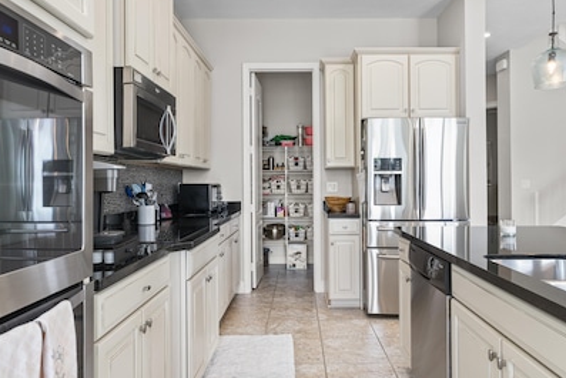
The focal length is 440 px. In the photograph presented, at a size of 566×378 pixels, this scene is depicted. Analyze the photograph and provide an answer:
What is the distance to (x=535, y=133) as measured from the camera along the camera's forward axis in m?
6.34

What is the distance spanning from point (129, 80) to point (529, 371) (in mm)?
1922

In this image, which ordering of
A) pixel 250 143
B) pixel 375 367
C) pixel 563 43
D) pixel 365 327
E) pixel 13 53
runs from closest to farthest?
pixel 13 53 < pixel 375 367 < pixel 365 327 < pixel 250 143 < pixel 563 43

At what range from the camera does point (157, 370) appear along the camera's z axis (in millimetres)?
1984

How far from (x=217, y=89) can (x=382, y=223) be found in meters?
2.25

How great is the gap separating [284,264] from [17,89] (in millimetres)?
5470

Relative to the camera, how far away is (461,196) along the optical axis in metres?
3.87

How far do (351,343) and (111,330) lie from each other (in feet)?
7.29

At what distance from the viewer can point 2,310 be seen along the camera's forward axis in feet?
3.06

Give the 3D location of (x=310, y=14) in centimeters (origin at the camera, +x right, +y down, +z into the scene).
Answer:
(29, -184, 459)

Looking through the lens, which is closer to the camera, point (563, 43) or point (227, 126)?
point (227, 126)

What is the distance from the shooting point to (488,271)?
1.44 metres

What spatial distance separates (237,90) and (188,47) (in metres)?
1.09

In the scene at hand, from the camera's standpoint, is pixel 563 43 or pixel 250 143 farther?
pixel 563 43

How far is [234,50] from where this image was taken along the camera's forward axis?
4750mm

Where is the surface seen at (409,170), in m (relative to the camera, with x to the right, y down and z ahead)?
(1.12, -0.17, 3.88)

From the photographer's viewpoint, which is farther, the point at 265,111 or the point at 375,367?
the point at 265,111

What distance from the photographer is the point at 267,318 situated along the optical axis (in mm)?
3888

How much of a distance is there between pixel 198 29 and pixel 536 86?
3366mm

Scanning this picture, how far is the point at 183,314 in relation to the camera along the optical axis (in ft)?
7.45

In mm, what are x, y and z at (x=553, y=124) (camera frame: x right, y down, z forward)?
(3941, -937, 6302)

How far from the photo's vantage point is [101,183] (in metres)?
1.90

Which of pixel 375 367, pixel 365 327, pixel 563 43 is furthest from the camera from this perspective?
pixel 563 43
